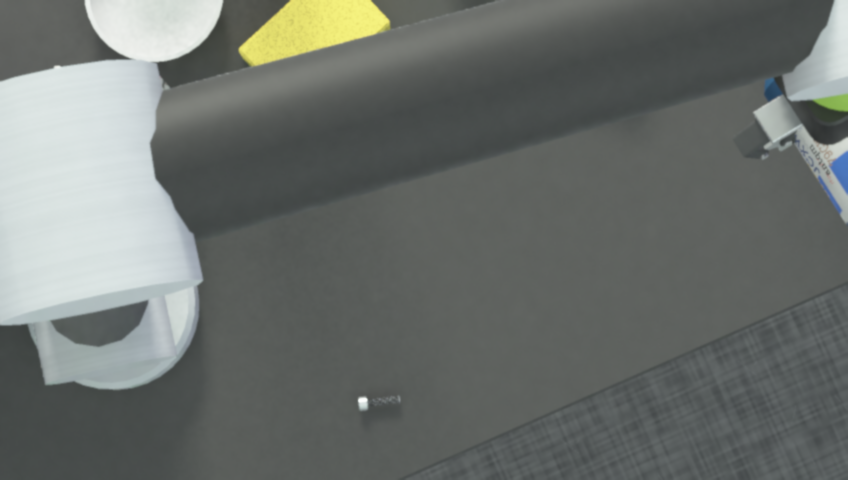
nearest pick (the spot at pixel 342,347, the spot at pixel 812,106) ... the spot at pixel 812,106
distance camera to the bolt at 375,402 ... 1.72 meters
depth at the spot at pixel 275,150 ... 1.06 meters
the bolt at 375,402 to the spot at pixel 473,228 straight line ... 0.14 meters
distance between the spot at pixel 275,150 and the spot at pixel 80,361 ... 0.57 meters
the spot at pixel 342,347 to the spot at pixel 812,106 dist ... 0.51 meters
the spot at pixel 147,354 depth from viewpoint ... 1.60 meters
the spot at pixel 80,361 distance from viewpoint ... 1.59 meters
